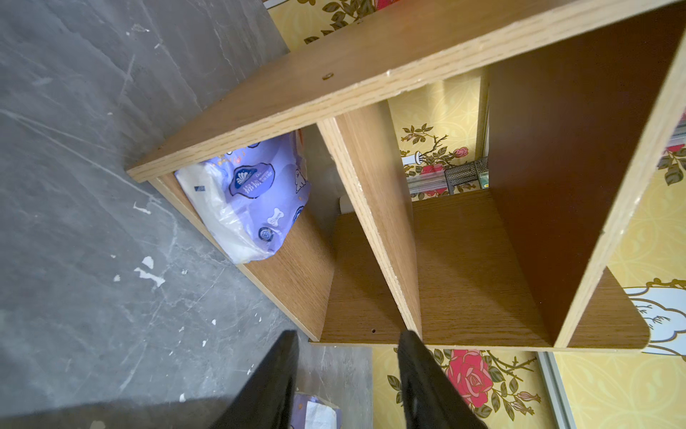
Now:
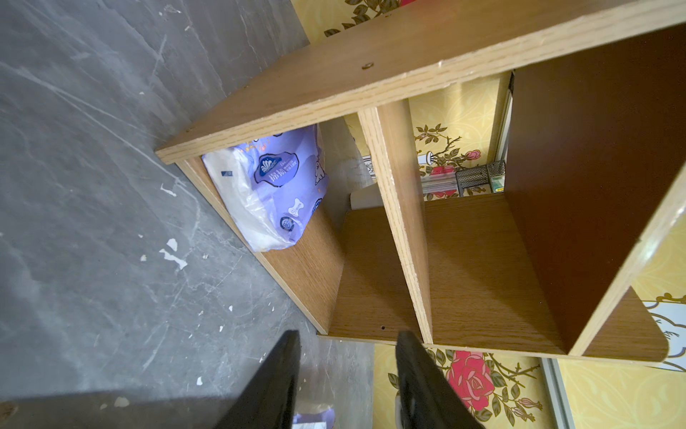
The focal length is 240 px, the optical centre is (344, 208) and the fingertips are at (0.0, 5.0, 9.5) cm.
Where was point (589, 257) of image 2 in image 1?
[563, 250]
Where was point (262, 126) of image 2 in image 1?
[227, 141]
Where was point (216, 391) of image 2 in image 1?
[201, 406]
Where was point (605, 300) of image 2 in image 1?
[580, 291]
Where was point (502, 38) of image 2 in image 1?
[445, 46]
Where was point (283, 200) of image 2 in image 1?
[260, 211]
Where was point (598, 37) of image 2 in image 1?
[533, 41]
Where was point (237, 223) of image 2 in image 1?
[215, 236]
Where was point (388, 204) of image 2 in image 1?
[359, 210]
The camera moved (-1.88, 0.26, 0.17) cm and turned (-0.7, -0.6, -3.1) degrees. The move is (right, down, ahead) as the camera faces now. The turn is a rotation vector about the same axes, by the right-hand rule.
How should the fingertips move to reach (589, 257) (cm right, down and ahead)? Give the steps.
Match in image 1: (563, 250)
Lens distortion: small
Corrected for the turn = (563, 250) rotated by (0.7, 0.6, 3.1) degrees = (565, 259)
Shift in x = 565 - 589 = -24 px
Pixels from centre = 565 - 344 = 221 px
Depth = (focal length * move right - pixels from centre * move ahead) / shift = (240 * (-1.88) - 221 * 0.17) / (-24) = (-451.2 - 37.57) / (-24) = -488.77 / (-24) = 20.4 cm
Right of the camera: about 20.9 cm
Down from the camera: about 4.0 cm
Offset = (right, down, depth) - fingertips = (20.9, 4.0, 20.4) - (0.0, 5.0, 9.5) = (20.9, -1.0, 10.9) cm
Between the fingers? no
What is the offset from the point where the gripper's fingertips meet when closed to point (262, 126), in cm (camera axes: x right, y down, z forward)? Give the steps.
Match in image 1: (227, 141)
Lens distortion: small
Corrected for the turn = (227, 141) rotated by (0.7, 0.6, 3.1) degrees = (234, 132)
Shift in x = 234 - 262 = -28 px
Pixels from centre = 234 - 344 = -110 px
Depth = (focal length * move right - pixels from centre * move ahead) / shift = (240 * (-1.88) - (-110) * 0.17) / (-28) = (-451.2 - (-18.7)) / (-28) = -432.5 / (-28) = 15.4 cm
Right of the camera: about -5.3 cm
Down from the camera: about -4.9 cm
Offset = (right, down, depth) - fingertips = (-5.3, -4.9, 15.4) - (0.0, 5.0, 9.5) = (-5.3, -9.9, 5.9) cm
Between the fingers? no
